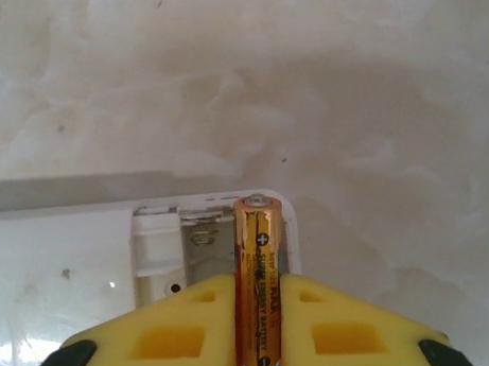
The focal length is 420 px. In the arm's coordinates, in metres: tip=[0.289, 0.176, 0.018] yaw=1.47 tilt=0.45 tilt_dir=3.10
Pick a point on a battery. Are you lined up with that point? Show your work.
Battery: at (258, 213)
Spot straight below the gripper: (257, 296)
Gap right in the picture ≈ 0.001 m
Gap up in the picture ≈ 0.020 m
Picture right, in the arm's axes = (cos(yaw), sin(yaw)) = (cos(1.47), sin(1.47)) = (0.101, 0.995)
Picture up, in the arm's axes = (-sin(yaw), cos(yaw)) = (-0.995, 0.101)
Move = gap right × picture right + gap up × picture up = 0.001 × (0.101, 0.995) + 0.020 × (-0.995, 0.101) = (-0.020, 0.003) m
Goal = tip + move = (0.289, 0.176) + (-0.020, 0.003) = (0.269, 0.179) m
Length of the move = √((-0.020)² + 0.003²) = 0.02022 m
Lined up (within 0.02 m)? 0.02022 ≥ 0.02, so no
